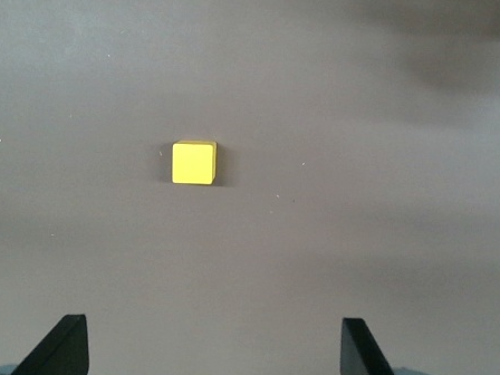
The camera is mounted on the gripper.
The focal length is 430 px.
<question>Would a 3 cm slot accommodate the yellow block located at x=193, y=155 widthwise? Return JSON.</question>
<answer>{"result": false}</answer>
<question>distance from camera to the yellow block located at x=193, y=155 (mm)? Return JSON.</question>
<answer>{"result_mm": 525}</answer>
